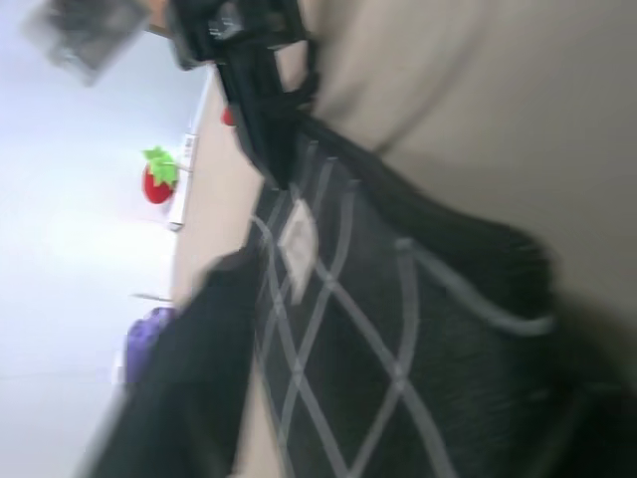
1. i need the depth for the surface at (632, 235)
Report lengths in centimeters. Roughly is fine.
7 centimeters.
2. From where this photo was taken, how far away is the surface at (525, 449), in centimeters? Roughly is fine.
7 centimeters.
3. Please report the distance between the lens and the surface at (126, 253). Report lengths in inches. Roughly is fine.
29 inches.
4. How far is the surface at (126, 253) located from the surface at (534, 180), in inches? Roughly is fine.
30 inches.
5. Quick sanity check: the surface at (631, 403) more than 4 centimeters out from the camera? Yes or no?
Yes.
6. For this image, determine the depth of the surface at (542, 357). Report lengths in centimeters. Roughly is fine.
7 centimeters.
